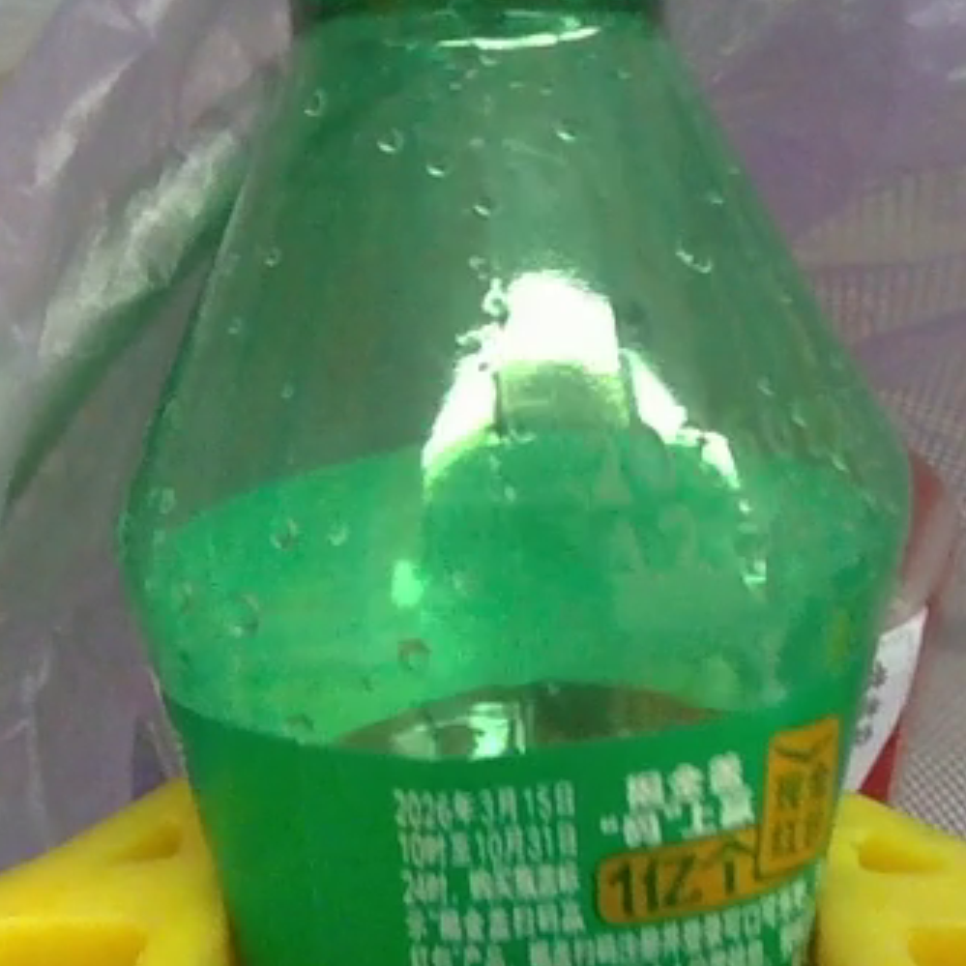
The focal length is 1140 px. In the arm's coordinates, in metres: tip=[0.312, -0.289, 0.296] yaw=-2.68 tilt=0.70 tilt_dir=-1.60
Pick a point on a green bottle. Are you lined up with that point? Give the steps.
Green bottle: pixel (520, 503)
Where the gripper would land if it went straight down: (529, 864)
Error right in the image ≈ -0.014 m
Error up in the image ≈ 0.026 m
Image right, in the arm's axes = (cos(yaw), sin(yaw)) = (cos(-2.68), sin(-2.68)) = (-0.895, -0.445)
Image up, in the arm's axes = (-sin(yaw), cos(yaw)) = (0.445, -0.895)
Move = error right × image right + error up × image up = -0.014 × (-0.895, -0.445) + 0.026 × (0.445, -0.895) = (0.024, -0.017) m
Goal = tip + move = (0.312, -0.289) + (0.024, -0.017) = (0.336, -0.306) m
Distance to move = √(0.024² + (-0.017)²) = 0.029 m
Lined up (within 0.02 m)? 0.029 ≥ 0.02, so no
